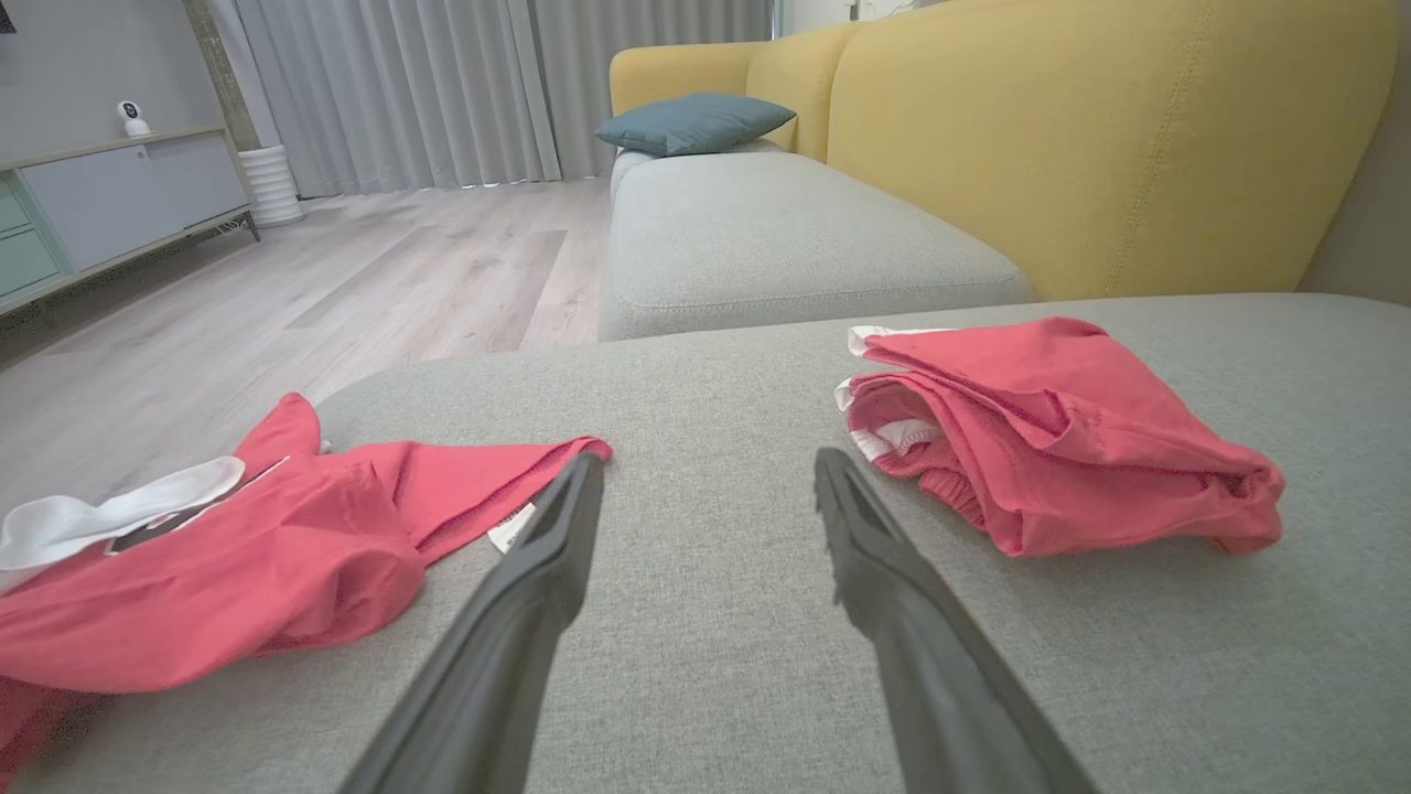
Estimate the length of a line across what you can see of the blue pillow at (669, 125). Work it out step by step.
True span: about 64.7 cm
Opposite edges: (596, 132), (794, 115)
Apparent span = sqrt((794 - 596)^2 + (132 - 115)^2) = 199 px
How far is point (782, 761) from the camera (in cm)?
18.0
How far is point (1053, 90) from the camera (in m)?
0.670
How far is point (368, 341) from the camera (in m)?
1.414
